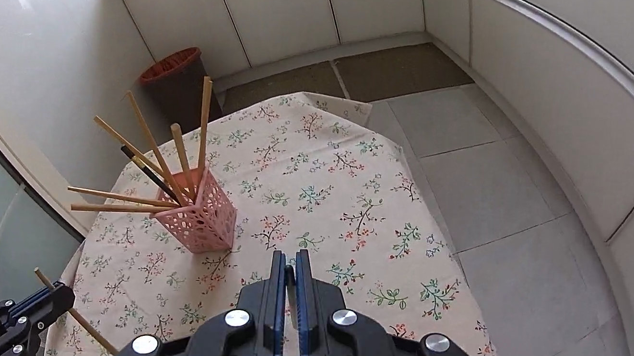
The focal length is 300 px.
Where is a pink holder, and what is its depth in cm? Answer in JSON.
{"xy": [204, 225], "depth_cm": 36.6}
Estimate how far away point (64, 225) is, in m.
0.486
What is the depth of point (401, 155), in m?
0.465
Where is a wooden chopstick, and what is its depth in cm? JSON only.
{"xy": [81, 320], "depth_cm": 16.0}
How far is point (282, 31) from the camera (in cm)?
111.9
